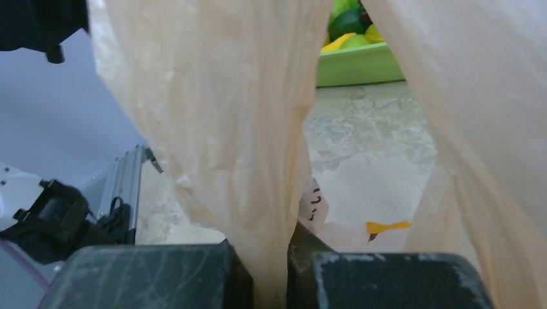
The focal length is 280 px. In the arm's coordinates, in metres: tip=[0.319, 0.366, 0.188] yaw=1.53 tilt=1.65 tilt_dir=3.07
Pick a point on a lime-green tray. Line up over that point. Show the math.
Lime-green tray: pixel (363, 64)
Going straight down, the gripper lands: below the image
Error right in the image ≈ 0.095 m
Error up in the image ≈ 0.310 m
Image right, in the arm's axes = (cos(yaw), sin(yaw)) = (cos(1.53), sin(1.53)) = (0.041, 0.999)
Image up, in the arm's axes = (-sin(yaw), cos(yaw)) = (-0.999, 0.041)
Move = error right × image right + error up × image up = 0.095 × (0.041, 0.999) + 0.310 × (-0.999, 0.041) = (-0.306, 0.108) m
New position = tip + move = (0.319, 0.366) + (-0.306, 0.108) = (0.013, 0.474) m
Distance to move = √((-0.306)² + 0.108²) = 0.324 m
Lined up to begin with (within 0.02 m)? 0.324 ≥ 0.02, so no
